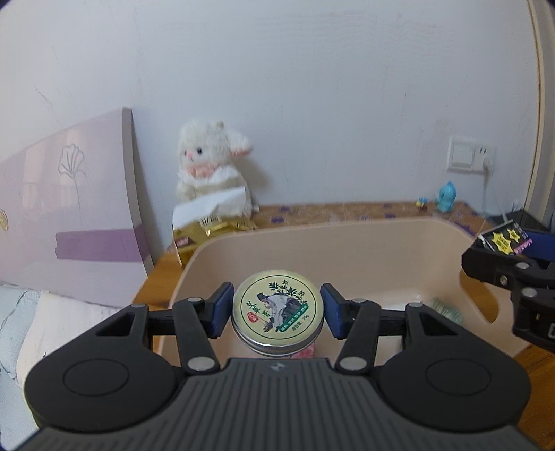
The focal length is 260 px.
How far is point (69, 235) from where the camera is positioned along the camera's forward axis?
58.9 cm

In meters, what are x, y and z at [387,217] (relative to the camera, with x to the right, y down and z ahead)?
(0.245, -0.021, 0.541)

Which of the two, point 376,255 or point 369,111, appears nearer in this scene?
point 376,255

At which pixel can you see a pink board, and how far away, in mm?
(66,215), 570 mm

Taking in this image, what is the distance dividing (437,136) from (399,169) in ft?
0.45

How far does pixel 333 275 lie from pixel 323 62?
17.51 inches

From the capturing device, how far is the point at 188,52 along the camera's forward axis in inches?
18.24

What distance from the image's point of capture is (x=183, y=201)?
496mm

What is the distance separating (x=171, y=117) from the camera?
0.54 meters

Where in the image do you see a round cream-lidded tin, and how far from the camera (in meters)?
[278,309], 0.132 meters

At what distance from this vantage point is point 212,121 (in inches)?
18.67

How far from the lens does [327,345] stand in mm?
274

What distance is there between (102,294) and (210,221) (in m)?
0.55

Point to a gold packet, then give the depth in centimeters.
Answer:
(205, 231), 39.7 centimeters

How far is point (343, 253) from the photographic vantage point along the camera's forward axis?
0.29 m

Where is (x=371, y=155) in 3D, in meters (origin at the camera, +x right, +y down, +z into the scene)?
(0.218, -0.166, 0.562)

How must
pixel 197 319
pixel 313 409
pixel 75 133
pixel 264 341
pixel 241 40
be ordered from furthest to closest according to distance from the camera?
pixel 75 133
pixel 241 40
pixel 264 341
pixel 197 319
pixel 313 409

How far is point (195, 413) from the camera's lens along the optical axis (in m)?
0.04

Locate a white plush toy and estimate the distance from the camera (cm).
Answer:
[208,177], 48.5 cm

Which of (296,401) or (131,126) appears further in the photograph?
(131,126)

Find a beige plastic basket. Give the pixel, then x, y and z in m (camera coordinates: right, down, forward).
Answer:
[347, 239], at (0.079, 0.015, 0.287)

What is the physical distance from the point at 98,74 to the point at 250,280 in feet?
2.33
